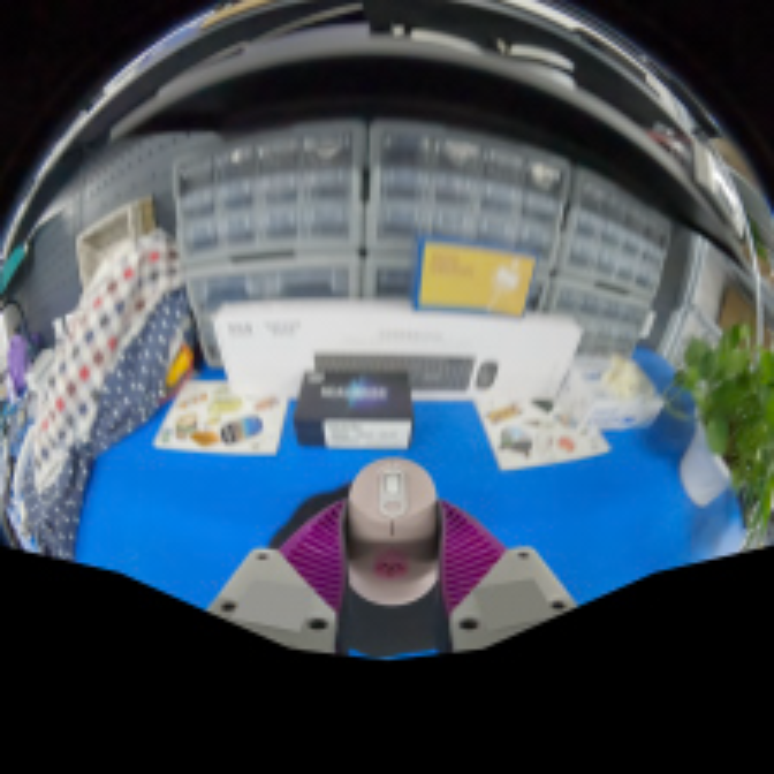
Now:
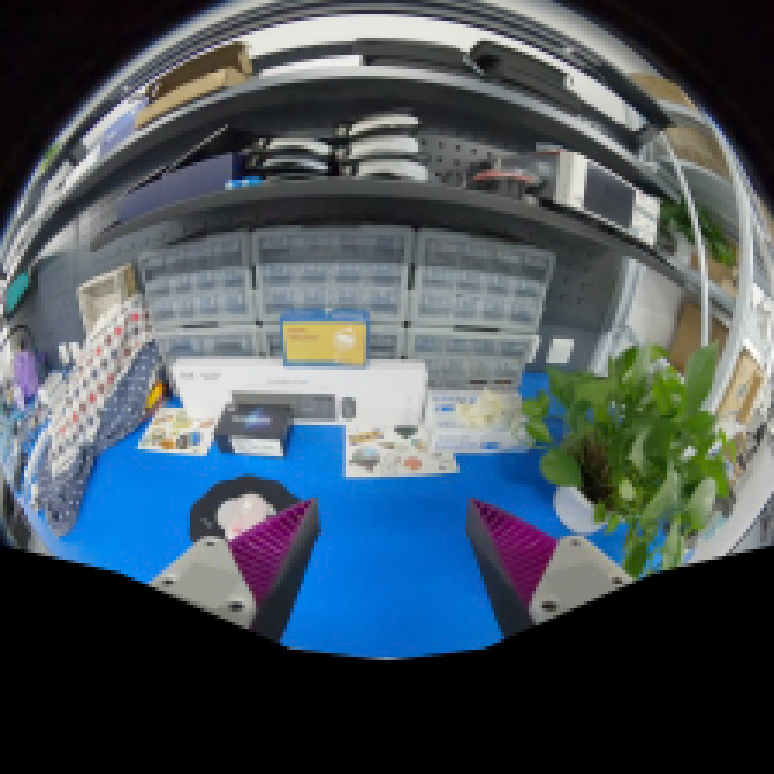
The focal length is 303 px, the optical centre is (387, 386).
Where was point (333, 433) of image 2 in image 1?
[463, 410]
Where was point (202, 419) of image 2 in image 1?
[257, 397]
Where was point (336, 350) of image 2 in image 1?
[493, 292]
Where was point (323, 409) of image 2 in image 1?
[453, 377]
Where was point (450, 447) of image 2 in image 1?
[599, 422]
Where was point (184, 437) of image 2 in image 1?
[233, 425]
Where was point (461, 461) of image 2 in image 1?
[608, 438]
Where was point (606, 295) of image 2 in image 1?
[679, 273]
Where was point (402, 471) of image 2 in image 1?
[559, 454]
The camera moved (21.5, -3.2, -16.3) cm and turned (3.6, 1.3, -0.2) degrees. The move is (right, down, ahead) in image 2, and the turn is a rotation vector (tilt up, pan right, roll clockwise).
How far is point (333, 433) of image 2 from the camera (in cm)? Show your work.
Match in image 1: (463, 410)
Lens distortion: small
Corrected for the turn = (463, 410) rotated by (-3.6, -1.3, 0.2) degrees = (456, 429)
Parallax in x = 456 - 333 = 123 px
Pixels from centre = 456 - 387 = 69 px
Depth = (focal length × move right - pixels from centre × move ahead) / parallax = (303 × 21.5 - 69 × (-16.3)) / 123 = (6514.5 - (-1124.7)) / 123 = 7639.2 / 123 = 62.1 cm
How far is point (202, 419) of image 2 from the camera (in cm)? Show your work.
Match in image 1: (257, 397)
Lens distortion: too large to triangulate
Depth ≈ 59.9 cm
